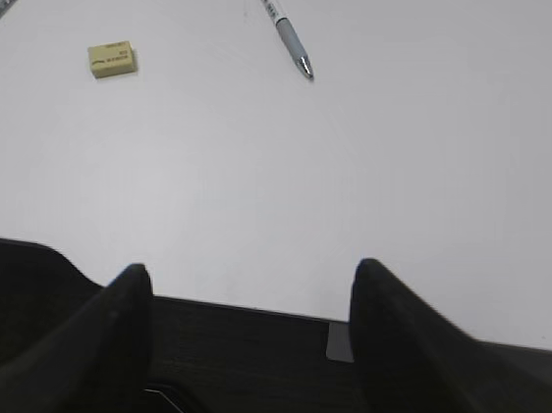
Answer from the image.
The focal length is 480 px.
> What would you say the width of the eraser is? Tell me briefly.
Approximately 31 mm.
